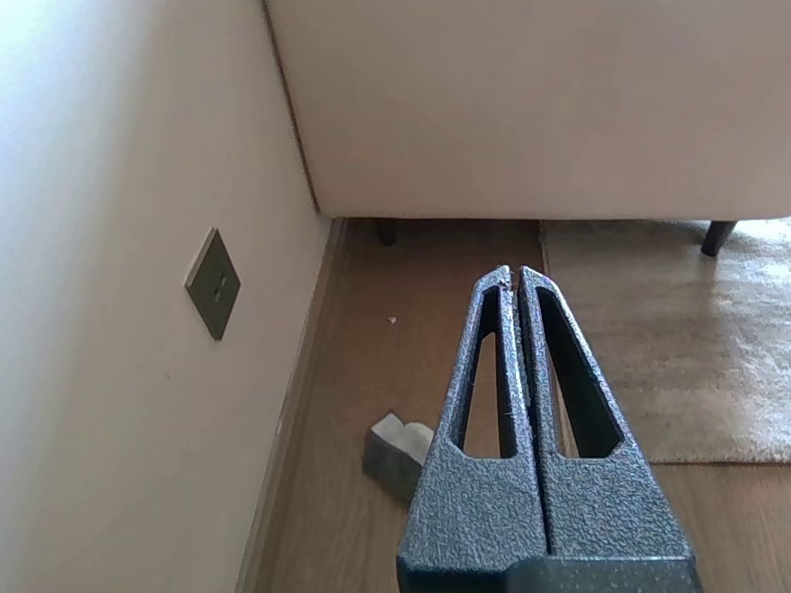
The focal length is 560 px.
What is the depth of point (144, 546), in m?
0.44
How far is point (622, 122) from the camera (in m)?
0.82
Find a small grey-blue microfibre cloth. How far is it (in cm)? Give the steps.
Location: (398, 450)
Edges: (382, 488), (403, 423)
Size in pixels = √((403 - 382)² + (488 - 423)²) = 68 px
True size ≈ 10.1 cm
Depth = focal length · true size / size in pixels = 560 · 10.1 / 68 = 83.2 cm
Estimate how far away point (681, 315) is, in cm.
100.2
